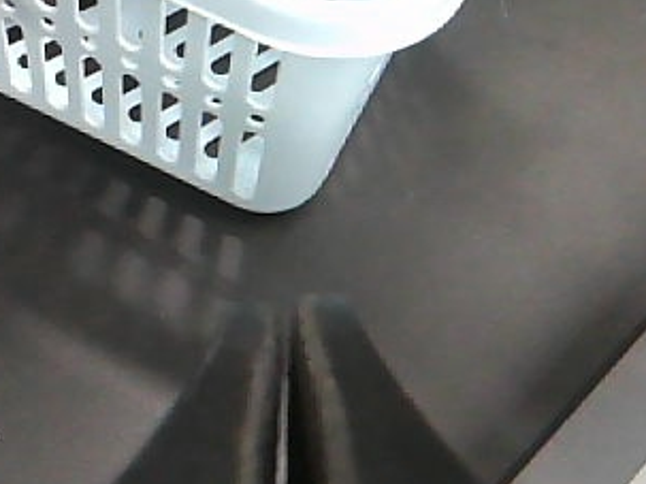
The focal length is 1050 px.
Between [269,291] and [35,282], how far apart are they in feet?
0.290

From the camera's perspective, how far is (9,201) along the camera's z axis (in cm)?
41.2

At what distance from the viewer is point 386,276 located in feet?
1.393

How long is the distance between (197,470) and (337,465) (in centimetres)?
1.1

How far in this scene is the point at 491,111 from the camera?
18.74 inches

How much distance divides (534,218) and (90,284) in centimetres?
18.4

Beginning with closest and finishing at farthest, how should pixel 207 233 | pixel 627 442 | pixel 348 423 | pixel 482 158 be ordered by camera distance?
pixel 348 423 → pixel 627 442 → pixel 207 233 → pixel 482 158

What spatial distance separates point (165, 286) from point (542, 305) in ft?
0.486

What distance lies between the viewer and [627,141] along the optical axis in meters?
0.480

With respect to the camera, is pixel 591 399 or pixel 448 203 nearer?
pixel 591 399

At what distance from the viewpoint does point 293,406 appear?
0.102m

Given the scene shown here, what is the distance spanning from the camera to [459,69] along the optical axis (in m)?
0.486

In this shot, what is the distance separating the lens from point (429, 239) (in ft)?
1.432

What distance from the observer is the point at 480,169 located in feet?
1.506

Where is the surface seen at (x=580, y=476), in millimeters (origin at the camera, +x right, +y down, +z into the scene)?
(87, 78, 376)

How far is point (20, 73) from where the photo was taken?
1.343ft

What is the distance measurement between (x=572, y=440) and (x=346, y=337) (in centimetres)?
29.2

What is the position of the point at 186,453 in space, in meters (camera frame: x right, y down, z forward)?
(-0.011, 0.017, 0.086)

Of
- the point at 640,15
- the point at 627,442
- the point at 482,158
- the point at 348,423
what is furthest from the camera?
the point at 640,15

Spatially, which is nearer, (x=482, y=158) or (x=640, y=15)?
(x=482, y=158)

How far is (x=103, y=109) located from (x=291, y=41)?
128mm

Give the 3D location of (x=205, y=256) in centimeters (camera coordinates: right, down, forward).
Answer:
(-4.6, 0.6, 41.5)

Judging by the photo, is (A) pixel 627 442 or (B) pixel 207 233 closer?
(A) pixel 627 442
